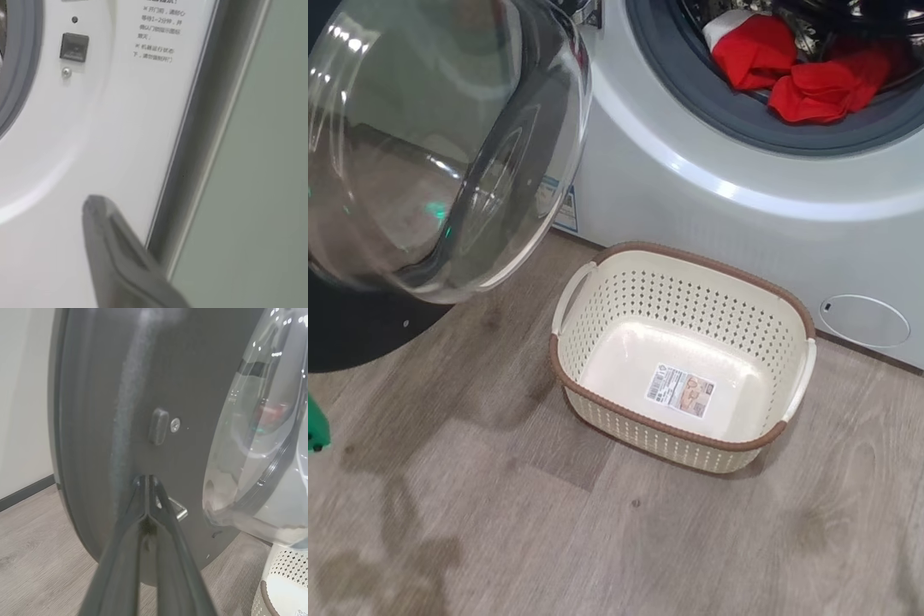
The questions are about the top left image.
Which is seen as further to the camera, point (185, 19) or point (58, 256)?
point (58, 256)

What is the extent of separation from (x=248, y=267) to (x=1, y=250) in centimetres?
24.9

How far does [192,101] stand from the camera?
1.290ft

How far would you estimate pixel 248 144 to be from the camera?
0.409m

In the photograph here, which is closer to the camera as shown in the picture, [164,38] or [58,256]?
[164,38]

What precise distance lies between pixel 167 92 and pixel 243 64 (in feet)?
0.188

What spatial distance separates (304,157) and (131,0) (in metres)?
0.185

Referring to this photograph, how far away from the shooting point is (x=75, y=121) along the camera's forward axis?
1.378 ft

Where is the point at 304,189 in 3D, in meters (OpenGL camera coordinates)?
(0.115, -0.030, -0.421)

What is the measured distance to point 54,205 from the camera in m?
0.440

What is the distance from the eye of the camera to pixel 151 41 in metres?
0.367

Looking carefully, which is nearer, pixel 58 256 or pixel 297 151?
pixel 297 151

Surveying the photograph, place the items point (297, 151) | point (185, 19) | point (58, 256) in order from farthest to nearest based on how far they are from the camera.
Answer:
point (58, 256) → point (297, 151) → point (185, 19)

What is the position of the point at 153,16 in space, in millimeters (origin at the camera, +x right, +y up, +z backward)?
(-2, 103, -359)

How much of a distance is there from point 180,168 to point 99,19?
154 mm

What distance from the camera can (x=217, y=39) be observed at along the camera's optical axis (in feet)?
1.284

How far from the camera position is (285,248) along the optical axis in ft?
1.459

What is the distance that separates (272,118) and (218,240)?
4.86 inches

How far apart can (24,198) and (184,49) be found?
0.216m

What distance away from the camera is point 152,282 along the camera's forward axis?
0.281 feet

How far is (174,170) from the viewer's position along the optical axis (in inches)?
17.25

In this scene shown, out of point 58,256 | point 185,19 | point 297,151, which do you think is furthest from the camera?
point 58,256

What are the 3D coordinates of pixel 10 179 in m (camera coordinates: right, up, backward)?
(-0.148, -0.027, -0.457)
